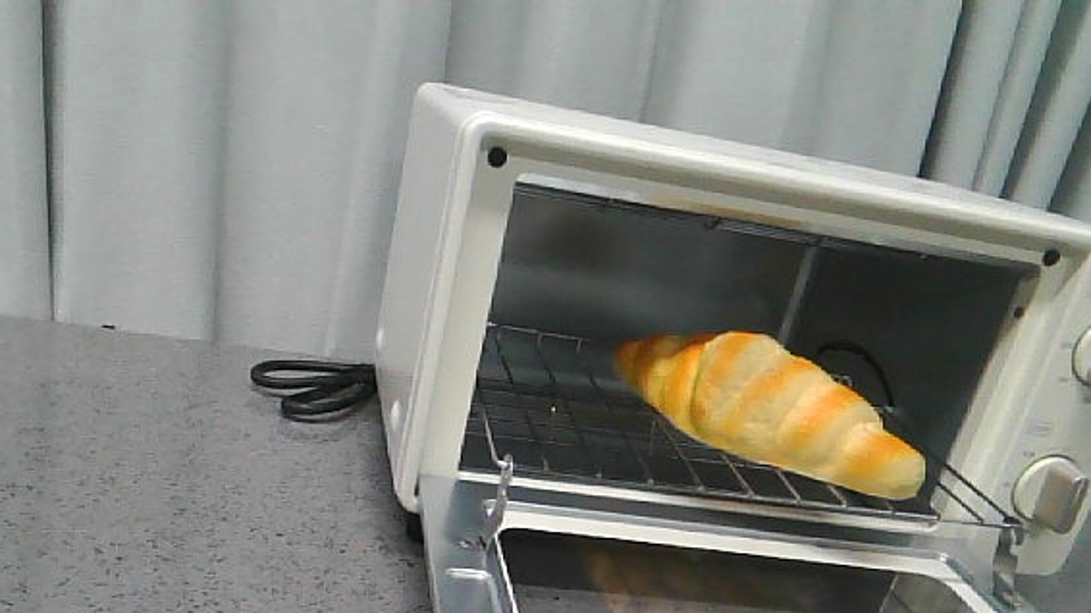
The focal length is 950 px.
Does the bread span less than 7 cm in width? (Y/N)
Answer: Y
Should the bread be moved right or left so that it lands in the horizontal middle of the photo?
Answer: left
